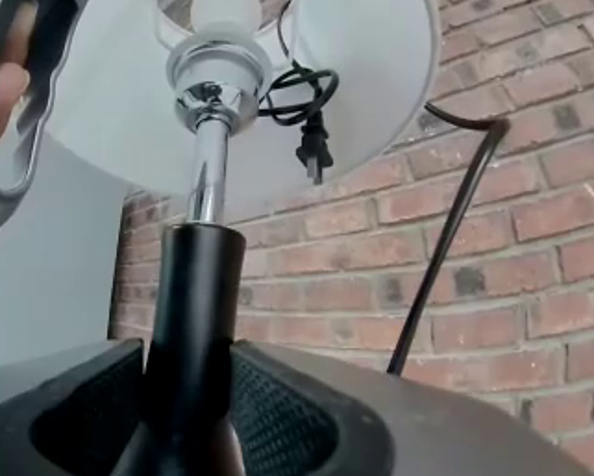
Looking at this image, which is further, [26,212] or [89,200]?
[89,200]

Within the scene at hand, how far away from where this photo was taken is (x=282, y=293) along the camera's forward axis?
50.1cm

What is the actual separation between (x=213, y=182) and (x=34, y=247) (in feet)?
2.158

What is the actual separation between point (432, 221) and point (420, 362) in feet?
0.619

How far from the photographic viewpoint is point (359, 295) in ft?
1.454

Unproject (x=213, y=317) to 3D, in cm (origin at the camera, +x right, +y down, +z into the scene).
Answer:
(-3.0, 3.1, 10.2)

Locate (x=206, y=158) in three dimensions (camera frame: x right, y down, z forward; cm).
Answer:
(-3.6, -3.3, 10.7)

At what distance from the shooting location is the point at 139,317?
672mm

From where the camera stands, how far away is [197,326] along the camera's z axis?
3.87 inches

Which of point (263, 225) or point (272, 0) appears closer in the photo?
point (263, 225)

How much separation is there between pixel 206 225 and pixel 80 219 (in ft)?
2.293

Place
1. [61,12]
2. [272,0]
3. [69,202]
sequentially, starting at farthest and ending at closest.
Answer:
[272,0]
[69,202]
[61,12]

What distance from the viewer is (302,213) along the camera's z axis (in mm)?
513

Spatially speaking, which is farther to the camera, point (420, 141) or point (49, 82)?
point (420, 141)

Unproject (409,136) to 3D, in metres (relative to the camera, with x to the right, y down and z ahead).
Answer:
(0.185, -0.153, 0.445)

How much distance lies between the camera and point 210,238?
102 millimetres

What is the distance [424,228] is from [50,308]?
30.18 inches

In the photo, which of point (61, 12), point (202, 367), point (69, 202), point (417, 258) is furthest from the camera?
point (69, 202)

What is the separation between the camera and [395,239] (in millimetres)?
435

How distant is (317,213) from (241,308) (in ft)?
0.741

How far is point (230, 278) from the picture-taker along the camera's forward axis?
10.7 cm

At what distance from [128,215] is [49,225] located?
31.5 cm

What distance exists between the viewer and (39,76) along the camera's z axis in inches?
2.17
